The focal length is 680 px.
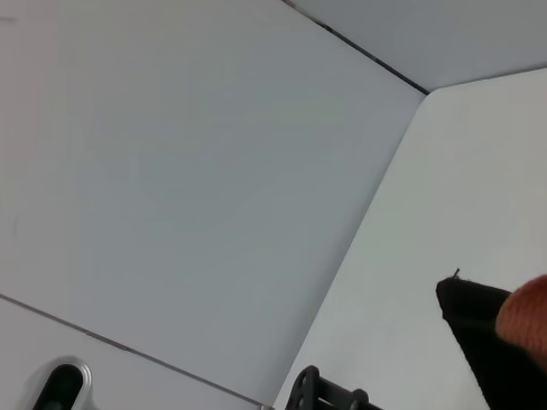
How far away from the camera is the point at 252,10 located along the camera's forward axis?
0.739 m

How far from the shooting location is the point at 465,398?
49.3 centimetres

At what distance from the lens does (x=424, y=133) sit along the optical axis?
74.8 centimetres

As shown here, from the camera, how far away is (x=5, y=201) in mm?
677

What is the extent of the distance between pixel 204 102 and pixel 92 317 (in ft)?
0.841

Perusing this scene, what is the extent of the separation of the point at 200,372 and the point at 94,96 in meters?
0.321

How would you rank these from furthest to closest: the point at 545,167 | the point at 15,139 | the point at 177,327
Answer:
the point at 177,327 → the point at 15,139 → the point at 545,167

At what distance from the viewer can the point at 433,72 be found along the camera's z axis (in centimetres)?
73.3

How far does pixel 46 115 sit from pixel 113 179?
3.58 inches

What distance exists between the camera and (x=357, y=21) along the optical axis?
2.364ft

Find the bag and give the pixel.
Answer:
(474, 322)

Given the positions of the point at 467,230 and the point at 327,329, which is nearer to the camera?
the point at 467,230

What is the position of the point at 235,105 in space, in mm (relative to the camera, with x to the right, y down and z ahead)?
(-41, -109, 745)

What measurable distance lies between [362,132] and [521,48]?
0.233 m

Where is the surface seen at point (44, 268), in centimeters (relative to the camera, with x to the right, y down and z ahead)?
(-23.2, 6.4, 69.6)

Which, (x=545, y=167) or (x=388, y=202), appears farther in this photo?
(x=388, y=202)

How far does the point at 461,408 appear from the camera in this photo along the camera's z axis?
49.3 cm

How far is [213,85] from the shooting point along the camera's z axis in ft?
2.408
